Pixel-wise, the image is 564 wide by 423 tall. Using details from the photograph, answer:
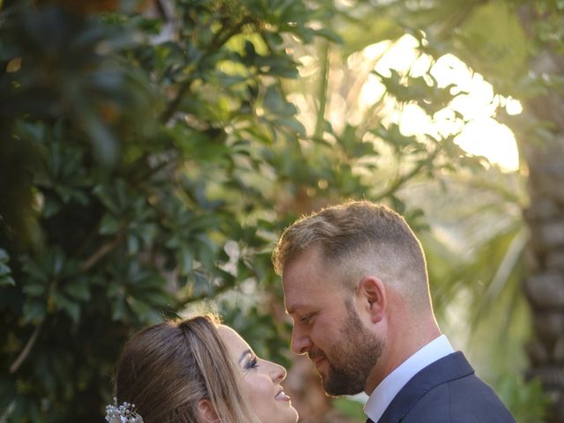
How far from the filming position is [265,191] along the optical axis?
6117 millimetres

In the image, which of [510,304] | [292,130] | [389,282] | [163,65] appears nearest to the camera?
[389,282]

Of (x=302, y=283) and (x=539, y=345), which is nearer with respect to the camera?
(x=302, y=283)

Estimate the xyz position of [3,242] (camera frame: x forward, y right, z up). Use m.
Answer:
(3.06, -1.06, -0.12)

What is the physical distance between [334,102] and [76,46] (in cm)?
708

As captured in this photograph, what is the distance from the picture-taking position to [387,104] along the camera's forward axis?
5.16 meters

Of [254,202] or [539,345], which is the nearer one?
[254,202]

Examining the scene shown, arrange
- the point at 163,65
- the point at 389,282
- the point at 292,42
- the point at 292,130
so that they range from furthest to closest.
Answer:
the point at 292,42
the point at 292,130
the point at 163,65
the point at 389,282

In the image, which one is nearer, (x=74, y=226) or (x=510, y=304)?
(x=74, y=226)

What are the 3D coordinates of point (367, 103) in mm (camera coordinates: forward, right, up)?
(7383, 776, 985)

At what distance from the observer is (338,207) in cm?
258

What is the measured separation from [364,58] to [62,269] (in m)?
4.20

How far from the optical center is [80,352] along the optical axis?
356 centimetres

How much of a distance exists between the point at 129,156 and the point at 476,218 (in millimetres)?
5199

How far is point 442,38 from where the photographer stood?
444 cm

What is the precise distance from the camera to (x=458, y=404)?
7.16ft

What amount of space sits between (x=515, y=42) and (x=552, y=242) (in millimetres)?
1411

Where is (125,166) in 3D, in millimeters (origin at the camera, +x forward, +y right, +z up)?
(3453, -668, 190)

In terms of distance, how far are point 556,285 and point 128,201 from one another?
3311mm

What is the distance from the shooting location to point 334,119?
24.9ft

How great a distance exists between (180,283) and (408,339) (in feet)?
4.59

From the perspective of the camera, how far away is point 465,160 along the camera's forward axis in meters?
3.46

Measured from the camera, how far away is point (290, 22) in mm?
3137
